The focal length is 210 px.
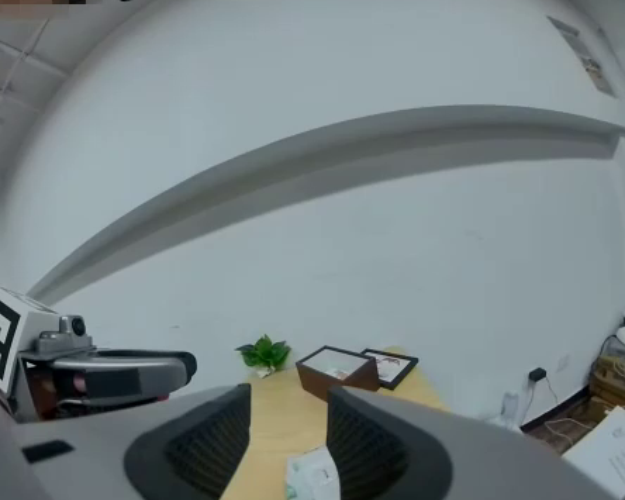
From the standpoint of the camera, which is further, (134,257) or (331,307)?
(134,257)

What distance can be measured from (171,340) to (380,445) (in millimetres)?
1047

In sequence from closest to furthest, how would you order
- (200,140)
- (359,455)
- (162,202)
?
(359,455)
(200,140)
(162,202)

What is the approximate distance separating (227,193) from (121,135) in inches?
21.95

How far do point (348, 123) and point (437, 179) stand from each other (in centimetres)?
37.6

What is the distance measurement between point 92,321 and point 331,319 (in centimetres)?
141.9

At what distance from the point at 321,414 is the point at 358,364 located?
170mm

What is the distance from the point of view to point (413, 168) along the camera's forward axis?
28.84 inches

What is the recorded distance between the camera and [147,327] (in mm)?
803

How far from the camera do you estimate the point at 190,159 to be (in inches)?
24.71

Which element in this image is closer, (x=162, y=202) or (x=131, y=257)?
(x=162, y=202)

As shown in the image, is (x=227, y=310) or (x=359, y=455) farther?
(x=227, y=310)

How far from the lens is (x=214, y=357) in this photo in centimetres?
76.8

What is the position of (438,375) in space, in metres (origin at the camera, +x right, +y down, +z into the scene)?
(0.510, 0.468, 0.696)

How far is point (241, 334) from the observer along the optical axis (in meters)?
0.76

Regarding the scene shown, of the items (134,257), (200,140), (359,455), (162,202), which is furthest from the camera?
(134,257)

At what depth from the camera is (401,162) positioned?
736mm

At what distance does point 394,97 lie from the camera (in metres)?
0.58

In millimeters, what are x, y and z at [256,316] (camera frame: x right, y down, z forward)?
(-209, 250, 760)

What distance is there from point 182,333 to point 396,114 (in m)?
1.15

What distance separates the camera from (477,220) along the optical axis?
0.71m

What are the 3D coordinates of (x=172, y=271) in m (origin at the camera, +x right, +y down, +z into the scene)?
(-0.601, 0.077, 0.798)

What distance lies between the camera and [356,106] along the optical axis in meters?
0.59
